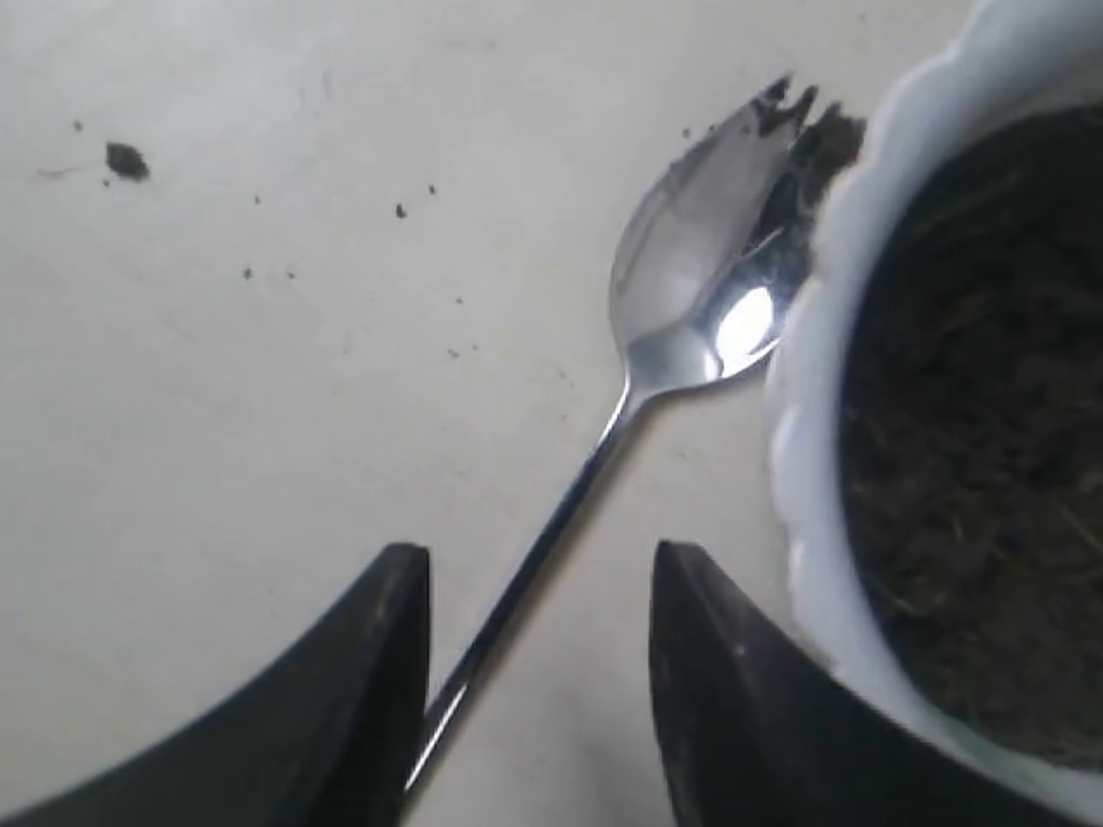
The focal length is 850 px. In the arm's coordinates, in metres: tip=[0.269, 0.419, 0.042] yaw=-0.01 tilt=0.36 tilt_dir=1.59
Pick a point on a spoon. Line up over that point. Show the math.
Spoon: at (698, 293)
Going straight down, the gripper lands at: (543, 536)
Gap right in the picture ≈ 0.029 m
Gap up in the picture ≈ 0.050 m
Picture right, in the arm's axes = (cos(yaw), sin(yaw)) = (cos(-0.01), sin(-0.01)) = (1.000, -0.010)
Picture up, in the arm's axes = (-sin(yaw), cos(yaw)) = (0.010, 1.000)
Move = gap right × picture right + gap up × picture up = 0.029 × (1.000, -0.010) + 0.050 × (0.010, 1.000) = (0.030, 0.050) m
Target = tip + move = (0.269, 0.419) + (0.030, 0.050) = (0.299, 0.469) m
Distance to move = √(0.030² + 0.050²) = 0.058 m
Lined up before the move (within 0.02 m)? 0.058 ≥ 0.02, so no
